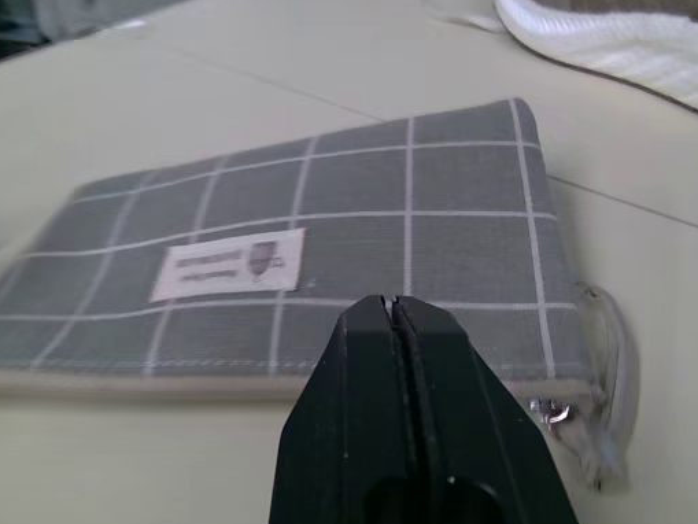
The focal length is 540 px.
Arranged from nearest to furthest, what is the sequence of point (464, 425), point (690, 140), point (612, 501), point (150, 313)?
point (464, 425), point (612, 501), point (150, 313), point (690, 140)

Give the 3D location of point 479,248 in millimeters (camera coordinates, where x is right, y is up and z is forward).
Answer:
(41, 4, 172)

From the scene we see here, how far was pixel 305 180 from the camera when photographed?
0.697ft

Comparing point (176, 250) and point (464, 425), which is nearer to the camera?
point (464, 425)

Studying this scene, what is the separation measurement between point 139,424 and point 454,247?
0.114 metres

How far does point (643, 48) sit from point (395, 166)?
17.5 centimetres

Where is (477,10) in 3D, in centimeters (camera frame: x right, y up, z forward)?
(9.8, 19.3, 42.4)

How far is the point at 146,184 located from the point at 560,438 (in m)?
0.194

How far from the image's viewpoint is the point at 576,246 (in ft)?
0.689

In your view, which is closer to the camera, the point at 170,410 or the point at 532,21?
the point at 170,410

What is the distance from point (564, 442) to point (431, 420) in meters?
0.102

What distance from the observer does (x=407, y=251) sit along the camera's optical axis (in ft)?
0.580

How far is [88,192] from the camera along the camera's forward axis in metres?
0.250

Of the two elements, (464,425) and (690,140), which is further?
(690,140)

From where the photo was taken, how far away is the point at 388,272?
0.172m

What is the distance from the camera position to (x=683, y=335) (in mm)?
172

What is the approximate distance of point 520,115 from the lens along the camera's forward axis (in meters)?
0.213

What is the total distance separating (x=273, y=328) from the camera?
0.542 ft

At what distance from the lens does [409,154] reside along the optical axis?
210 mm

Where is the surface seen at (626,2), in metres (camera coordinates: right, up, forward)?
(0.145, 0.136, 0.292)

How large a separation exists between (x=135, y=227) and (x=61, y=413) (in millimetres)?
80

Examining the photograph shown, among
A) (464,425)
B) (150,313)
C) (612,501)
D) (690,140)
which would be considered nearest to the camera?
(464,425)

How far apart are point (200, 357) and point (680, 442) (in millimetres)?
135
